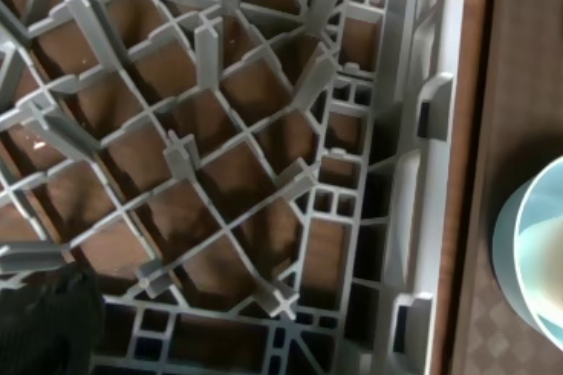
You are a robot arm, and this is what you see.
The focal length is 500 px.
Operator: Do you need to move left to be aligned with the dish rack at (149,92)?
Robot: Yes.
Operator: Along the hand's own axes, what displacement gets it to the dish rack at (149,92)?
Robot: 10.7cm left, 4.2cm down, 19.3cm forward.
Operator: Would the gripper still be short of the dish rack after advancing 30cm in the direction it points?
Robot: No.
